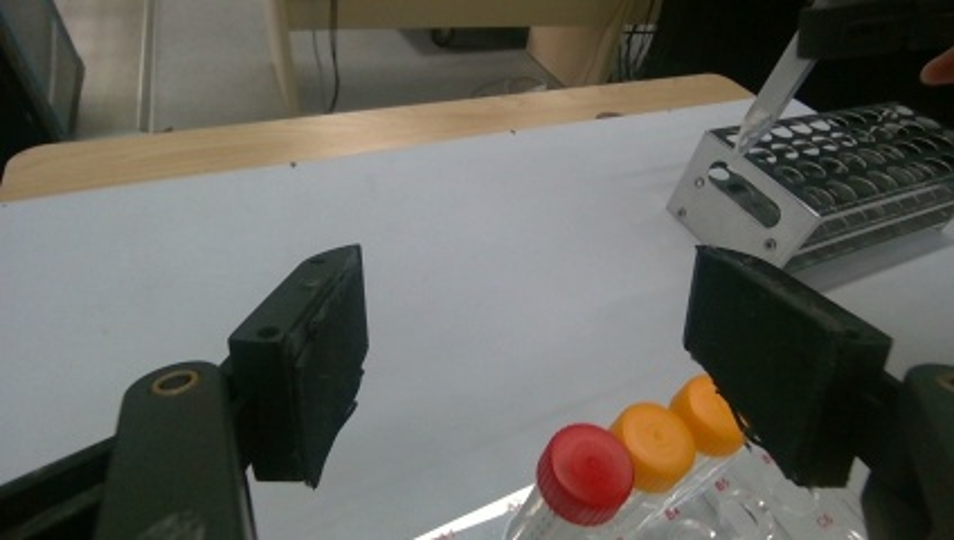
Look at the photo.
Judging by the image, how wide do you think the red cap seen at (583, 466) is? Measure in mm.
20 mm
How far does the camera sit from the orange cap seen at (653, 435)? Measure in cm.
12.5 cm
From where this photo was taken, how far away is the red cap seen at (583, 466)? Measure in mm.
111 mm
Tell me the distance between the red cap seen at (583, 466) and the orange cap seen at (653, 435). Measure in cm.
2.5 cm
